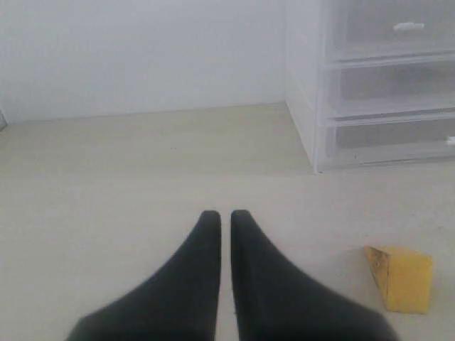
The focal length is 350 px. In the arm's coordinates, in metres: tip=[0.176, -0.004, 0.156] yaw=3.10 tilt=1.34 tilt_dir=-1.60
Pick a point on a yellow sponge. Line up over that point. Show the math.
Yellow sponge: at (402, 270)
Going straight down, the gripper lands: below the image
Offset right in the image ≈ 0.130 m
Offset up in the image ≈ 0.101 m
Image right, in the arm's axes = (cos(yaw), sin(yaw)) = (cos(3.10), sin(3.10)) = (-0.999, 0.042)
Image up, in the arm's axes = (-sin(yaw), cos(yaw)) = (-0.042, -0.999)
Move = offset right × image right + offset up × image up = 0.130 × (-0.999, 0.042) + 0.101 × (-0.042, -0.999) = (-0.134, -0.095) m
New position = tip + move = (0.176, -0.004) + (-0.134, -0.095) = (0.042, -0.099) m
Distance to move = √((-0.134)² + (-0.095)²) = 0.164 m
Lined up before moving (within 0.02 m)? 0.164 ≥ 0.02, so no
